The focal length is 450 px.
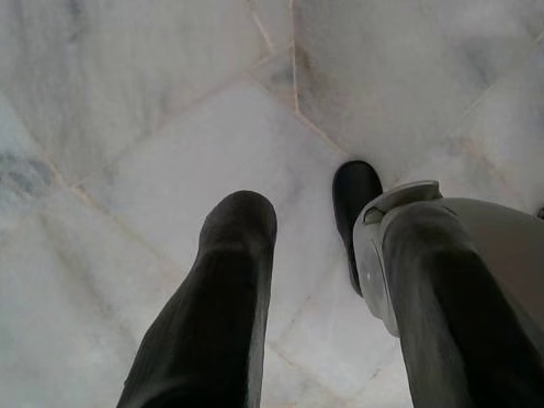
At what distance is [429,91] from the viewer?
60.2 centimetres

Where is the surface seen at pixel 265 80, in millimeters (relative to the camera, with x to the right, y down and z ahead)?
(-8, -172, 625)

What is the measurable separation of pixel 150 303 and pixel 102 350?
4.40 inches

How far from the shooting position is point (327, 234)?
0.641 meters

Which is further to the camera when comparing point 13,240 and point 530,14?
point 13,240

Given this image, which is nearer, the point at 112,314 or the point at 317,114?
the point at 317,114

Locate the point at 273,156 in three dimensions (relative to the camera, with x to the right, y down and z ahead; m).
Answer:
(0.003, -0.067, 0.636)

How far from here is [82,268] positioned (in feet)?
2.266

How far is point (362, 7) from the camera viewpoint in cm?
60.0

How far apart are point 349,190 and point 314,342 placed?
0.236 m

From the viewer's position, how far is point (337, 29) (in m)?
0.606

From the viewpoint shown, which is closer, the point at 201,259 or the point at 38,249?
the point at 201,259

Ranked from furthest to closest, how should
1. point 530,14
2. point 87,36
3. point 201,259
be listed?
point 87,36 → point 530,14 → point 201,259

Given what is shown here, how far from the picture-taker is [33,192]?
68.6 cm

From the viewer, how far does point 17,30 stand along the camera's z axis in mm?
661

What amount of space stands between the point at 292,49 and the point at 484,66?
0.865ft

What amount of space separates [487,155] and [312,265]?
11.53 inches

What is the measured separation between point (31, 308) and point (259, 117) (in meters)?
0.461

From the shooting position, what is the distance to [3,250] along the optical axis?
2.305 ft

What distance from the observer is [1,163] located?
2.254 ft

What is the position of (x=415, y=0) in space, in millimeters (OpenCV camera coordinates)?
(194, -275, 591)

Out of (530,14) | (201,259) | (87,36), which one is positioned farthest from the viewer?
(87,36)

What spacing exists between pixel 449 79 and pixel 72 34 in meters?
0.534
